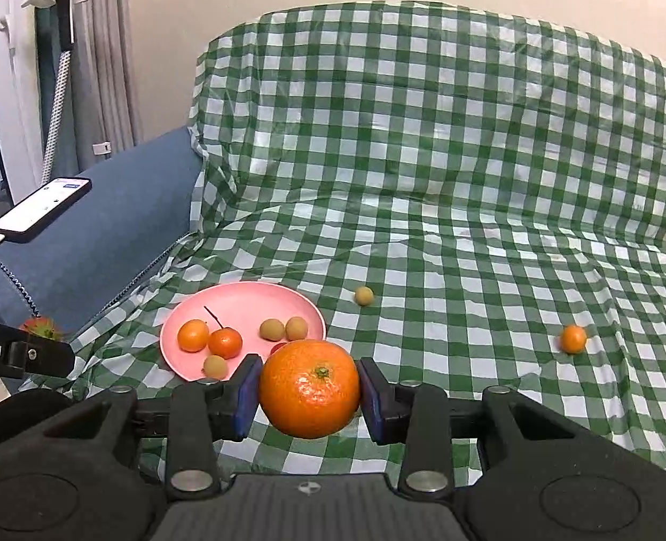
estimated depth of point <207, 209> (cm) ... 69.3
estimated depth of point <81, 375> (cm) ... 37.7
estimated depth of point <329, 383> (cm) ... 12.1
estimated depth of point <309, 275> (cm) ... 62.3
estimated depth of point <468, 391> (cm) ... 43.1
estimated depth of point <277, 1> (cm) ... 85.8
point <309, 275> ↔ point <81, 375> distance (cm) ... 36.6
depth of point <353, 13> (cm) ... 72.8
